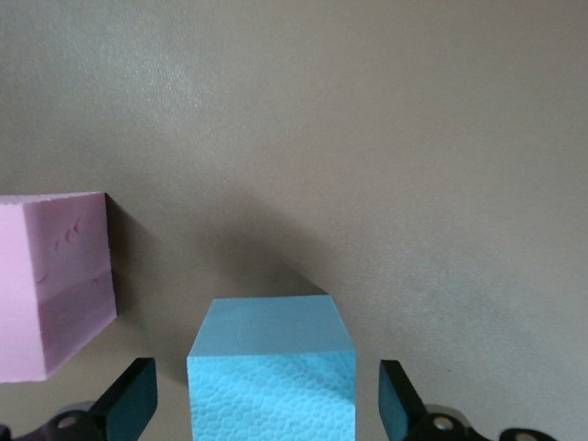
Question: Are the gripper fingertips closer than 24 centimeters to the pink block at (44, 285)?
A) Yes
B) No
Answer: A

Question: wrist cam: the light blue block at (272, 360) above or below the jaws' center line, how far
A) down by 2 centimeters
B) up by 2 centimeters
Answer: B

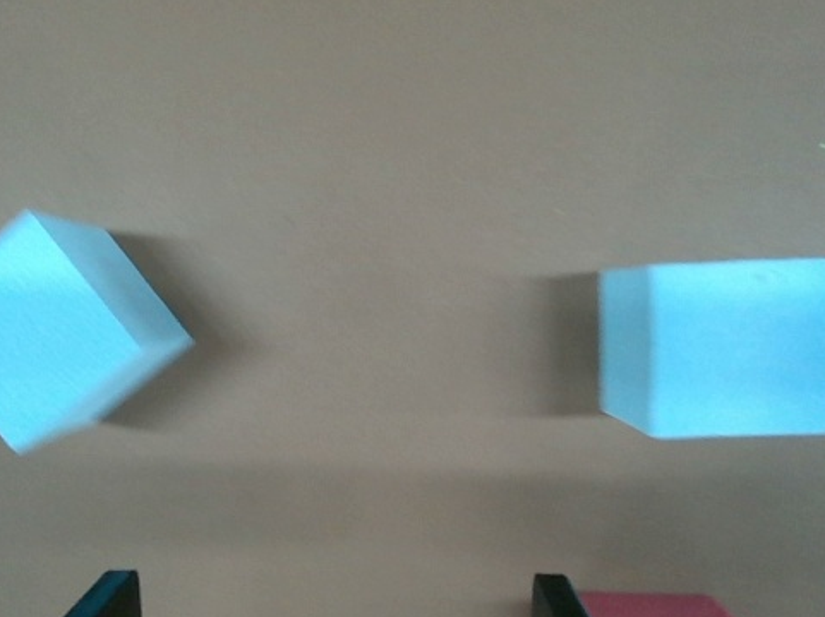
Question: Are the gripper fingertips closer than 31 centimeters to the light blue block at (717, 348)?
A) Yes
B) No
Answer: A

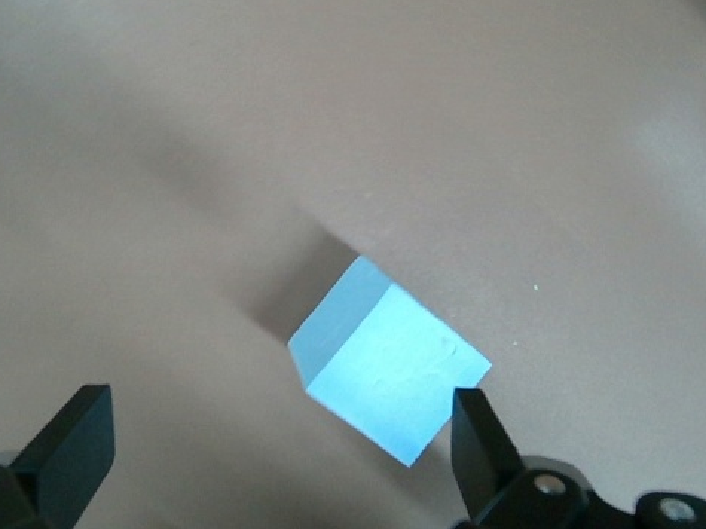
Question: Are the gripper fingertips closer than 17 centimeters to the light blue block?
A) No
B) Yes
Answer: B

